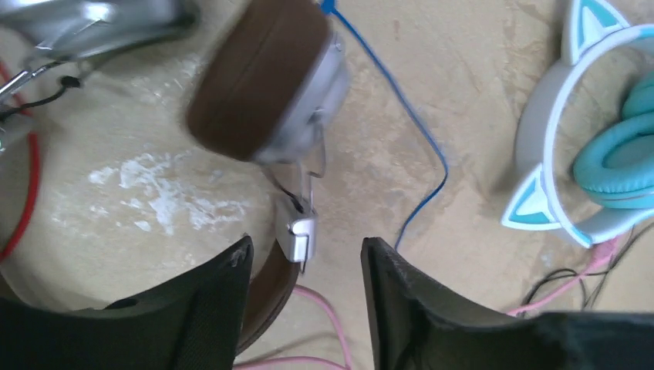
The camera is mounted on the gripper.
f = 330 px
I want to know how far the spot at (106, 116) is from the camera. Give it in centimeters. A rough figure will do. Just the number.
16
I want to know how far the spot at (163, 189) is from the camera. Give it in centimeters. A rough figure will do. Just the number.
18
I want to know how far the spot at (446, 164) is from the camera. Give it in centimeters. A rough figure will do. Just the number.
24
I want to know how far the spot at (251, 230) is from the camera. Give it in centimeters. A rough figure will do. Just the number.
20
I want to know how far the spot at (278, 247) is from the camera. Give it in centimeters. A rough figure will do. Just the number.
20
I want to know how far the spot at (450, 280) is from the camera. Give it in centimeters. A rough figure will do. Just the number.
27
